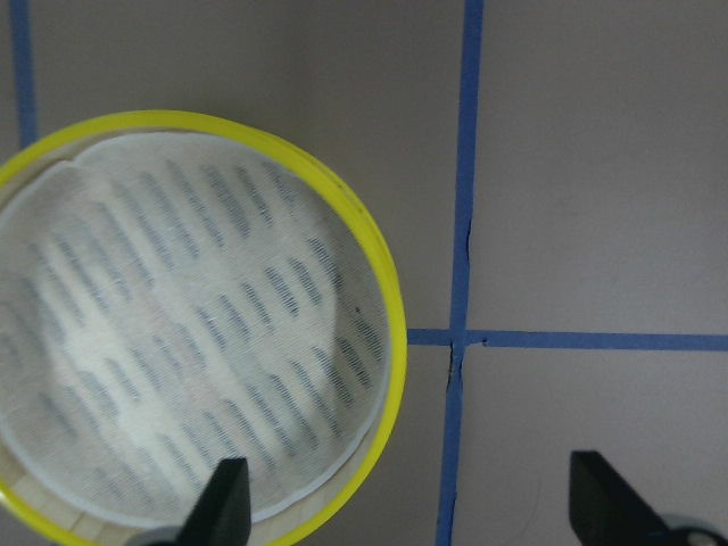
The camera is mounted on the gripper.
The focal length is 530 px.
Ranking the spot at pixel (553,476) and the spot at pixel (485,77) by distance from the camera, which comes out farther? Reply in plain English.

It would be the spot at pixel (553,476).

The spot at pixel (9,201) vs the spot at pixel (387,495): is the first one farther from the camera?

Nope.

How far does the camera sit from the spot at pixel (256,166), in millimetres? Roughly is fine. Reply in plain English.

261mm from the camera.

what is distance between the spot at pixel (553,476) and the spot at pixel (485,77)
Answer in millimetres. Roughly is fine. Reply in plain English.

My estimate is 240mm.

Is the spot at pixel (168,482) at less than 600mm from the camera?

Yep.

How much distance lies between the spot at pixel (9,201) and the spot at pixel (387,495), point to point, in millimetres? Roughly is fine. Reply in plain English.

Around 260mm, point to point.

